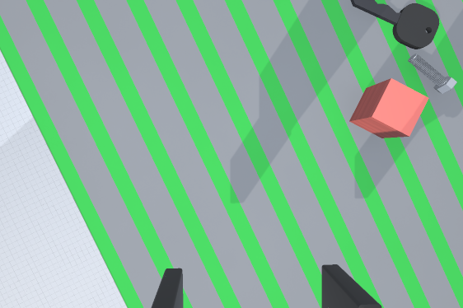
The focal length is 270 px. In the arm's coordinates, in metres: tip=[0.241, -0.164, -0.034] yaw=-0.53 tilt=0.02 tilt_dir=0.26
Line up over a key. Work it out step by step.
Key: pixel (404, 20)
Spot straight below the gripper: (241, 258)
Gap right in the image: about 0.104 m
Gap up in the image: about 0.149 m
Image right, in the arm's axes = (cos(yaw), sin(yaw)) = (cos(-0.53), sin(-0.53)) = (0.863, -0.506)
Image up, in the arm's axes = (-sin(yaw), cos(yaw)) = (0.506, 0.863)
Move = gap right * image right + gap up * image up = 0.104 * (0.863, -0.506) + 0.149 * (0.506, 0.863) = (0.165, 0.076) m
Goal = tip + move = (0.241, -0.164) + (0.165, 0.076) = (0.406, -0.088) m
Length of the move = sqrt(0.165^2 + 0.076^2) = 0.182 m
Lined up before moving (within 0.02 m)? 0.182 >= 0.02, so no
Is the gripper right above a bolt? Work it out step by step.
Bolt: pixel (433, 74)
Spot straight below the gripper: (241, 258)
Gap right in the image: about 0.121 m
Gap up in the image: about 0.115 m
Image right, in the arm's axes = (cos(yaw), sin(yaw)) = (cos(-0.53), sin(-0.53)) = (0.863, -0.506)
Image up, in the arm's axes = (-sin(yaw), cos(yaw)) = (0.506, 0.863)
Move = gap right * image right + gap up * image up = 0.121 * (0.863, -0.506) + 0.115 * (0.506, 0.863) = (0.163, 0.038) m
Goal = tip + move = (0.241, -0.164) + (0.163, 0.038) = (0.404, -0.126) m
Length of the move = sqrt(0.163^2 + 0.038^2) = 0.167 m
Lined up (within 0.02 m)? 0.167 >= 0.02, so no
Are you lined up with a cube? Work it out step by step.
Cube: pixel (389, 109)
Spot straight below the gripper: (241, 258)
Gap right in the image: about 0.081 m
Gap up in the image: about 0.090 m
Image right, in the arm's axes = (cos(yaw), sin(yaw)) = (cos(-0.53), sin(-0.53)) = (0.863, -0.506)
Image up, in the arm's axes = (-sin(yaw), cos(yaw)) = (0.506, 0.863)
Move = gap right * image right + gap up * image up = 0.081 * (0.863, -0.506) + 0.090 * (0.506, 0.863) = (0.115, 0.037) m
Goal = tip + move = (0.241, -0.164) + (0.115, 0.037) = (0.356, -0.127) m
Length of the move = sqrt(0.115^2 + 0.037^2) = 0.121 m
Lined up (within 0.02 m)? 0.121 >= 0.02, so no
